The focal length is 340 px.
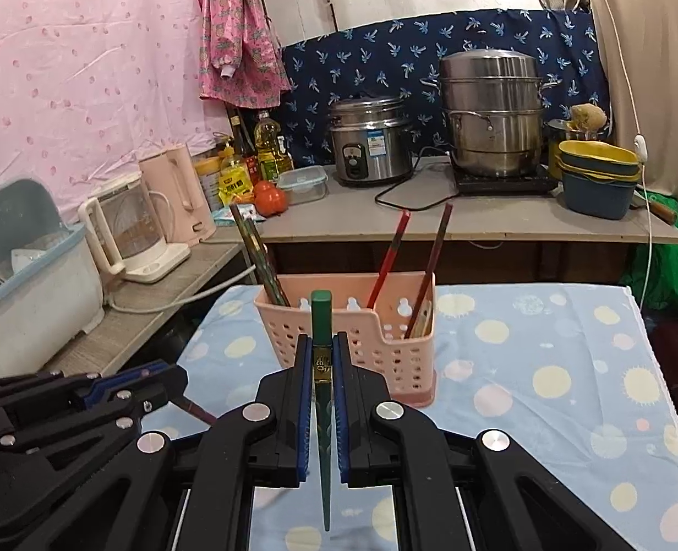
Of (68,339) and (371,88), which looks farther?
(371,88)

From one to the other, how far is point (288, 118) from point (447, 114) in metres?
0.708

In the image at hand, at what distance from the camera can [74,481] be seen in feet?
0.198

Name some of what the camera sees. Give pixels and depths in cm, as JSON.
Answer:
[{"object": "green chopstick", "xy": [322, 327], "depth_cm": 11.6}]

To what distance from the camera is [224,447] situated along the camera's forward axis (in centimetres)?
6.5

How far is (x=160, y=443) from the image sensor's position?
0.063 meters

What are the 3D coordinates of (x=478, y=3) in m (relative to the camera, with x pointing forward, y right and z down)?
(0.868, 0.526, -0.979)

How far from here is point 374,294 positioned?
35.6 centimetres

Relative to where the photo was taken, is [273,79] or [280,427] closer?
[280,427]

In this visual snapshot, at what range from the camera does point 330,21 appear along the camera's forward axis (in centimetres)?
105.9

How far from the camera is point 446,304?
1.710 ft

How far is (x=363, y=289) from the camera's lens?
0.375 metres

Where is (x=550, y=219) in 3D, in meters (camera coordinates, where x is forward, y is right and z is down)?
(0.648, 0.471, -0.119)

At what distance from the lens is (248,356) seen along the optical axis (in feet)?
1.651

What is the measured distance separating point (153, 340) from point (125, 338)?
0.708 feet

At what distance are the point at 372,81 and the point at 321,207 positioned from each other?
550mm

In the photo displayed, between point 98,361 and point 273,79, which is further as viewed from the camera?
point 273,79
